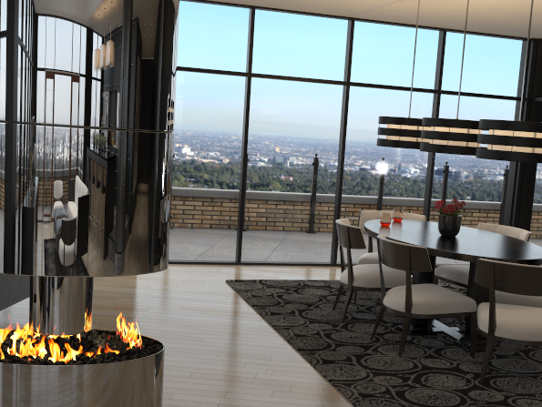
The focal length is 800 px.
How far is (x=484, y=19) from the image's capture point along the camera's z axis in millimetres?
8123

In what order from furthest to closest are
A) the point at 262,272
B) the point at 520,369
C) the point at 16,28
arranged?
the point at 262,272, the point at 520,369, the point at 16,28

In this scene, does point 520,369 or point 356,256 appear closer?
point 520,369

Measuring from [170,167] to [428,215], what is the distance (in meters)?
6.18

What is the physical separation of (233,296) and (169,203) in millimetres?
3758

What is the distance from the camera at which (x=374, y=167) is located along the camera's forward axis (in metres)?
9.06

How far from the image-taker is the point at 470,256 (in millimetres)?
5322

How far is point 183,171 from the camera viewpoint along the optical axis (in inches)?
337

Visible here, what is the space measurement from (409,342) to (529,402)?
1.33 metres

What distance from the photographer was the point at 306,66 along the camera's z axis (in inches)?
344

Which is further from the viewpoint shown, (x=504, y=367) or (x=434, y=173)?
(x=434, y=173)

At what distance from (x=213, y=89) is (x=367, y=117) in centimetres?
174

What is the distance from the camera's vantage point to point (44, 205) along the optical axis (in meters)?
3.20

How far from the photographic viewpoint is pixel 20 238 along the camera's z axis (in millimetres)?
3208

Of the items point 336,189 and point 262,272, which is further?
point 336,189

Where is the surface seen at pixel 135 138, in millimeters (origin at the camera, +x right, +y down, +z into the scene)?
(-541, -257, 3286)

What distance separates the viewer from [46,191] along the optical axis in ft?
10.5

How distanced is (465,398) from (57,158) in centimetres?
281

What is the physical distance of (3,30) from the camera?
314cm

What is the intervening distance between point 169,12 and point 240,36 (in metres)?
5.27

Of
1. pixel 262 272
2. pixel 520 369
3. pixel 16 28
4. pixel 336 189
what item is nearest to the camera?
pixel 16 28

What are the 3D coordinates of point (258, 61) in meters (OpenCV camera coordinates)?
(-0.13, -1.50, 8.61)

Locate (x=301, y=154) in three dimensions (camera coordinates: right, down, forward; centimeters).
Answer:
(33, -54, 884)
